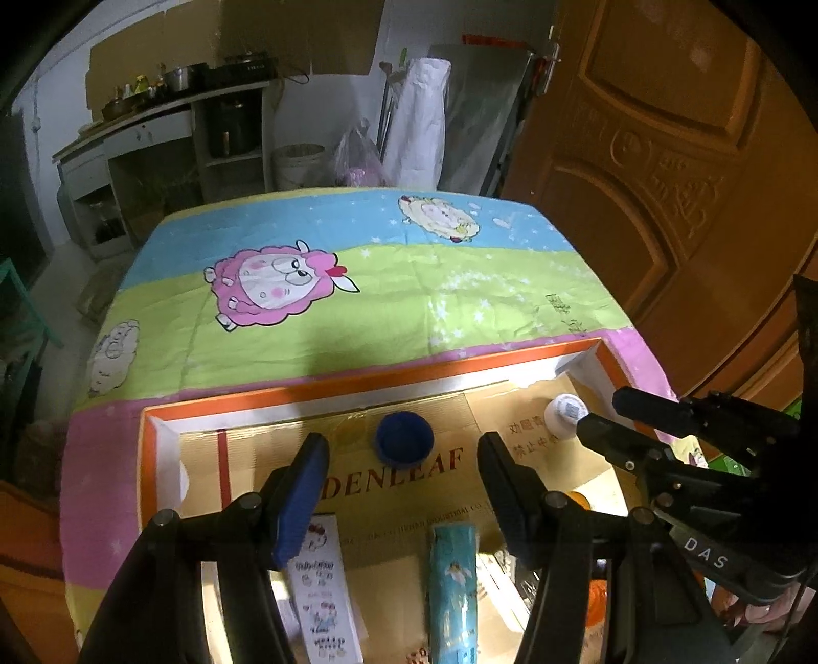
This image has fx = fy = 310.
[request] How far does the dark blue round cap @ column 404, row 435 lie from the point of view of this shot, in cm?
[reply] 16.1cm
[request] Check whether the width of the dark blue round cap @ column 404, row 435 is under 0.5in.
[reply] nope
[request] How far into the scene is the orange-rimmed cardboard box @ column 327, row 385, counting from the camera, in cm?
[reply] 15.1cm
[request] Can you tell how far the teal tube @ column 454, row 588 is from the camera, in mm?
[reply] 111mm
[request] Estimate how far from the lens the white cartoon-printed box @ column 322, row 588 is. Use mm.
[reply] 104mm
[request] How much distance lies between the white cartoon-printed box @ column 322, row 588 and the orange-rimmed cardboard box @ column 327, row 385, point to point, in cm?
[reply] 9.7cm
